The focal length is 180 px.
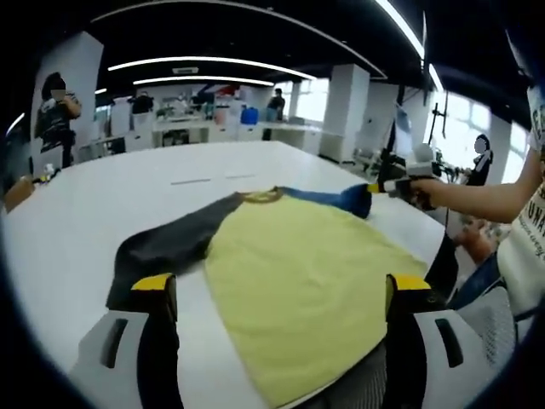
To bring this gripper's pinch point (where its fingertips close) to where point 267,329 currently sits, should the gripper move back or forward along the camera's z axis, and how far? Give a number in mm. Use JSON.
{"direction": "forward", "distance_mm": 45}

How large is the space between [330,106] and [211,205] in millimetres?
4269

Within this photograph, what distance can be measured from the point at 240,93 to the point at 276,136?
292.9 cm

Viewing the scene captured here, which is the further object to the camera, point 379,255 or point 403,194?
point 403,194

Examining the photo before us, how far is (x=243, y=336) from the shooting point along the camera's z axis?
156mm

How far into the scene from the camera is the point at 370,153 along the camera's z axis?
119.40 inches

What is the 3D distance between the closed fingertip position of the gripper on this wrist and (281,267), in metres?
0.148

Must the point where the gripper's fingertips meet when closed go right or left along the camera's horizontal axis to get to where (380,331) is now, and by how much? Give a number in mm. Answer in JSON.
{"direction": "right", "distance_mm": 132}

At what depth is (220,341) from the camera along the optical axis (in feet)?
0.479

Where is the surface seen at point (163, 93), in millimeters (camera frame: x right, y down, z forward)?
(-3506, -3244, 3820)

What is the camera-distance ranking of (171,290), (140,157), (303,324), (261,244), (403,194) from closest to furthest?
(171,290)
(303,324)
(261,244)
(403,194)
(140,157)

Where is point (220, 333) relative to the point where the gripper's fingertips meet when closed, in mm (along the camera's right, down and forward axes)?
(-65, 98, 31)

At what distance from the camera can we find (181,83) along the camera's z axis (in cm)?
398.2

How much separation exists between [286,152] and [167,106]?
5.185 metres

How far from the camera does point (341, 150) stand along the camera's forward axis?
3.674 m

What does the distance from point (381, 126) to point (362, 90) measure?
3.303 ft

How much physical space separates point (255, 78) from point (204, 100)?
6.066 ft

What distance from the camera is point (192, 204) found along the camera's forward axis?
0.394 metres

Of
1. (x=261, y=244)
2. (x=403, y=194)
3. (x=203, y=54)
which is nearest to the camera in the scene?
(x=261, y=244)

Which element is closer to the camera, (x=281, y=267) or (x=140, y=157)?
(x=281, y=267)

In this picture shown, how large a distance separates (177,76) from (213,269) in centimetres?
598.3

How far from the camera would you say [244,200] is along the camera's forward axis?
43.5cm

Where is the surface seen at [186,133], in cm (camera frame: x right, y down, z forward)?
(-226.1, -165.7, 373.5)

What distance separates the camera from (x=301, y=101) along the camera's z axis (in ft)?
16.015

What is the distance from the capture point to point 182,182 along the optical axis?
1.625 ft

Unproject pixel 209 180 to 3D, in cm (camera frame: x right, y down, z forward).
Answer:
(-22.0, -6.7, 53.2)

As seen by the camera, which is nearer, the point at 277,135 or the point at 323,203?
the point at 323,203
